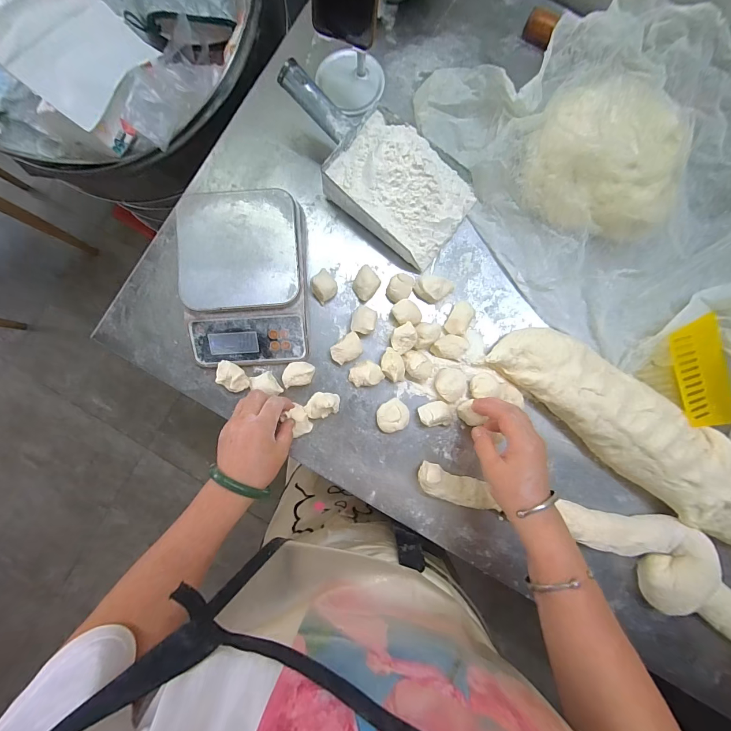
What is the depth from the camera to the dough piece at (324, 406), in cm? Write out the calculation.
Edges: (303, 406), (339, 406)
True span parallel to the image plane ≈ 4.7 cm
Span in pixels = 339 - 303 = 36 px
Focal length ≈ 340 px
Distance = focal length * true span / span in pixels = 340 * 4.7 / 36 = 44.4 cm
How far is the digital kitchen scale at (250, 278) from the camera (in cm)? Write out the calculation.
Edges: (241, 191), (241, 365)
True span parallel to the image plane ≈ 22.3 cm
Span in pixels = 365 - 191 = 174 px
Distance = focal length * true span / span in pixels = 340 * 22.3 / 174 = 43.6 cm
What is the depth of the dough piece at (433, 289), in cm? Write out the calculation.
Edges: (412, 289), (453, 289)
True span parallel to the image plane ≈ 5.4 cm
Span in pixels = 453 - 412 = 41 px
Distance = focal length * true span / span in pixels = 340 * 5.4 / 41 = 44.8 cm
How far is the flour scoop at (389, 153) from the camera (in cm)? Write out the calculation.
Edges: (277, 78), (459, 226)
True span parallel to the image plane ≈ 29.9 cm
Span in pixels = sqrt((459 - 277)^2 + (226 - 78)^2) = 235 px
Distance = focal length * true span / span in pixels = 340 * 29.9 / 235 = 43.3 cm
